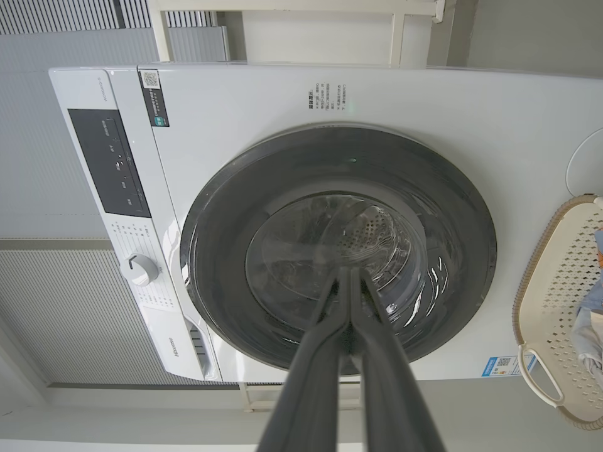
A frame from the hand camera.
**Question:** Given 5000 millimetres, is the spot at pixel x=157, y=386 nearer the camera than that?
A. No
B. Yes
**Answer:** B

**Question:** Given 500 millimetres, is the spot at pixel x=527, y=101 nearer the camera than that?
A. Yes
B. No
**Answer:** A

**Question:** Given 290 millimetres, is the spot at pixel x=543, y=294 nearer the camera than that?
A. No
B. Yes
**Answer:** A

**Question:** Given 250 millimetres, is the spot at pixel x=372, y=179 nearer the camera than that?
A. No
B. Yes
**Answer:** A

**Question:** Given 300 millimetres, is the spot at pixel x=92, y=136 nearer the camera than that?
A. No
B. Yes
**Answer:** A

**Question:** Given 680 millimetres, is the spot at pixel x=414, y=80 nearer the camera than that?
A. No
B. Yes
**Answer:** B

